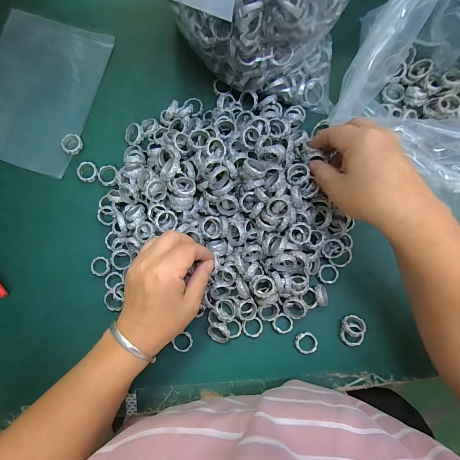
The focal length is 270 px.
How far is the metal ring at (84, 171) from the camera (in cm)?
34.1
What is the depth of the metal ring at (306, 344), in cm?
31.4
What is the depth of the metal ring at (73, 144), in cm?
34.4
